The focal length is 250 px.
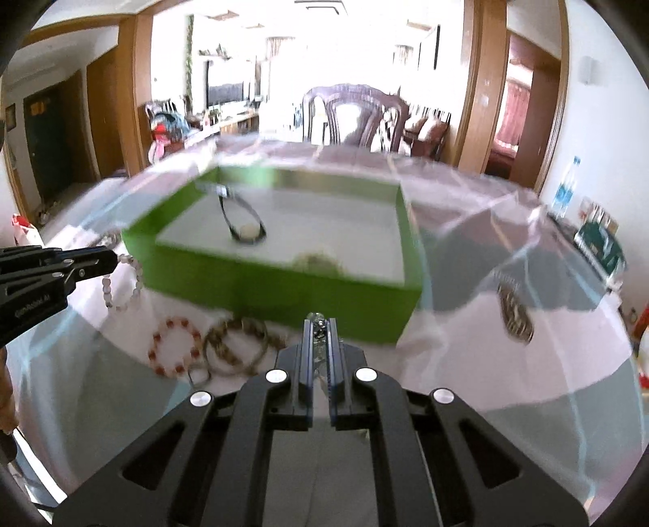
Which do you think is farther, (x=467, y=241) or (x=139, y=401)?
(x=467, y=241)

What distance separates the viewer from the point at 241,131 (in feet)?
12.497

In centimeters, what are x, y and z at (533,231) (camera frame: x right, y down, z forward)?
(46.1, -6.9, 39.5)

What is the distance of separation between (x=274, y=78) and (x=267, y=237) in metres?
5.754

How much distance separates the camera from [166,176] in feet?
1.638

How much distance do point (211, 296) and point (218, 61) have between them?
4.738m

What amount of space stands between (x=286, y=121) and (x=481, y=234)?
4665 mm

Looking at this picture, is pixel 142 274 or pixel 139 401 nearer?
pixel 139 401

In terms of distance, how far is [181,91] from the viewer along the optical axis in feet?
8.491

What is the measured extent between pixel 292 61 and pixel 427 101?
10.461 feet

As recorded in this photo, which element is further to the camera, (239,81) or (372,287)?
(239,81)

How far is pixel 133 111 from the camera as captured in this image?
6.273ft

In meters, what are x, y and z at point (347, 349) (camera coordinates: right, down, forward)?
(0.010, 0.034, 0.096)

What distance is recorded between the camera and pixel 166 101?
230.1 cm

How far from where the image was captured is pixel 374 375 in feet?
0.249

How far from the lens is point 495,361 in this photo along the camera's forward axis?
186 millimetres

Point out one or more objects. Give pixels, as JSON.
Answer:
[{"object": "pale bead bracelet", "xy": [122, 280]}]

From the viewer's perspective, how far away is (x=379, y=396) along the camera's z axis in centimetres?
6.6
